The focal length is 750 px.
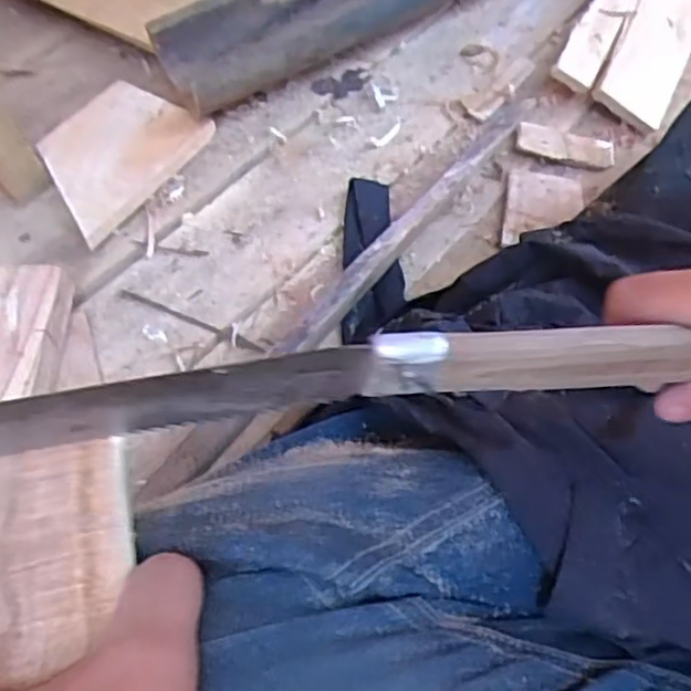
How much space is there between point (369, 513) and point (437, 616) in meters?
0.040

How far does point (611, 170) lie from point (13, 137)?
17.48 inches

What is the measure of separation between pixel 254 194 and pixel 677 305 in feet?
1.366

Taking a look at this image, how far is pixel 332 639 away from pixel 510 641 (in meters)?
0.065

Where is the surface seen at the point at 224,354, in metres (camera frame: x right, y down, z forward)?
(-0.081, 0.006, 0.513)

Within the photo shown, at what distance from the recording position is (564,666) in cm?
25.0

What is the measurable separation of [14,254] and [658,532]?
48.1cm

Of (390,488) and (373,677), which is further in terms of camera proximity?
(390,488)

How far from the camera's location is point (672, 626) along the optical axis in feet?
0.855

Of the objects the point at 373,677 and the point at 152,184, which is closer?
the point at 373,677

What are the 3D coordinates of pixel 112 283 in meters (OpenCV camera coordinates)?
(-0.164, -0.044, 0.541)

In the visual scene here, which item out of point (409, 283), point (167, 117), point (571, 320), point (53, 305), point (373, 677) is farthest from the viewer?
point (167, 117)

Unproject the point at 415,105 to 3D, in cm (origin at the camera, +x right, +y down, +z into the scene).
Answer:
(5.8, -20.0, 61.5)

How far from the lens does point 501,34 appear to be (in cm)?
65.0

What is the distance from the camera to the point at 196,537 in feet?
0.798

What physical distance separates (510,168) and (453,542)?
392mm

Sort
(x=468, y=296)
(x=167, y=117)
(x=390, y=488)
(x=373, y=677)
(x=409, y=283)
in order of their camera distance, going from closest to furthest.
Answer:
1. (x=373, y=677)
2. (x=390, y=488)
3. (x=468, y=296)
4. (x=409, y=283)
5. (x=167, y=117)

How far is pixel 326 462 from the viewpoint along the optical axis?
0.943ft

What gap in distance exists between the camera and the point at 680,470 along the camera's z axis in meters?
0.278

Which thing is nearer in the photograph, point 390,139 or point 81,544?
point 81,544

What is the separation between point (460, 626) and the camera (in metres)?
0.248

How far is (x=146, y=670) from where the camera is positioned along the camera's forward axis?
188 millimetres

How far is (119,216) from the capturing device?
54.5 centimetres
